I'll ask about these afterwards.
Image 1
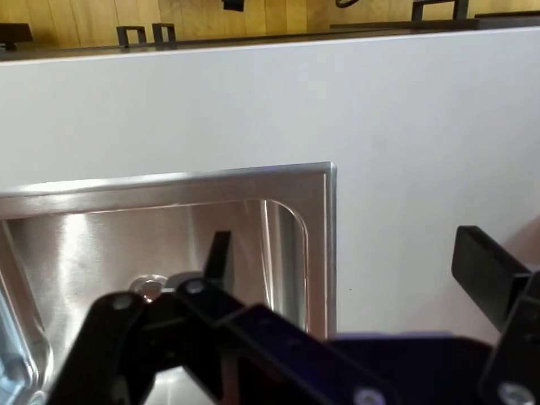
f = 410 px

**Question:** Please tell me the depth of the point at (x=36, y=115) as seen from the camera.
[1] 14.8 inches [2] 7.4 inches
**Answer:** 1

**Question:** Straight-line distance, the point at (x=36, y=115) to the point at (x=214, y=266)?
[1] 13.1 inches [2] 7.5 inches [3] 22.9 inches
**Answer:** 1

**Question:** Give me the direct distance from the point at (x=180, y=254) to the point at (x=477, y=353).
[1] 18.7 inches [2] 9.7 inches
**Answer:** 1

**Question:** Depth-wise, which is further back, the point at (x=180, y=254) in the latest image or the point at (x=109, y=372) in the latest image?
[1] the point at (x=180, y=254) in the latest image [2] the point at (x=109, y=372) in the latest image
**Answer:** 1

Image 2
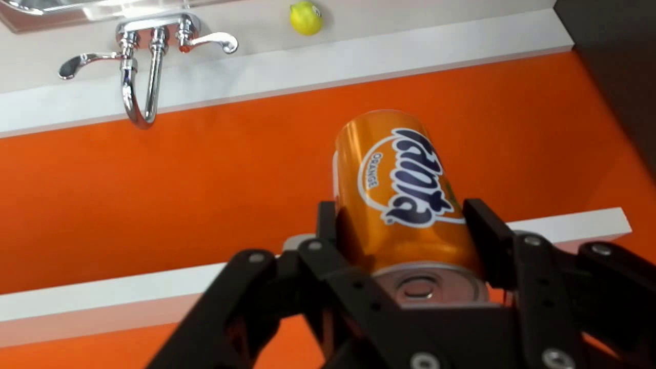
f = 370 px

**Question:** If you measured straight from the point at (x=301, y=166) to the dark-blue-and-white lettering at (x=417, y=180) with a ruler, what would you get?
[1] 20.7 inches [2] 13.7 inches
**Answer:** 1

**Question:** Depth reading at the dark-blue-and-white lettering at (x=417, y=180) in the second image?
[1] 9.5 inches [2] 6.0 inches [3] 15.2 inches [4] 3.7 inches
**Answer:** 2

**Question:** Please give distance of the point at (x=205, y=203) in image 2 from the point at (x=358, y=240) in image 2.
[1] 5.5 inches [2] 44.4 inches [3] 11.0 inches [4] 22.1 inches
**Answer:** 4

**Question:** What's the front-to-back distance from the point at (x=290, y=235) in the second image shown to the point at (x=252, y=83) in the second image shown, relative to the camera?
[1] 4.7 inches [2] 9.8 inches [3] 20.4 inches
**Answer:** 1

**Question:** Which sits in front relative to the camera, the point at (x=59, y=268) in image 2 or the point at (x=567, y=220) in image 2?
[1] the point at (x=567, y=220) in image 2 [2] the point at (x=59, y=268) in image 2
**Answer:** 1

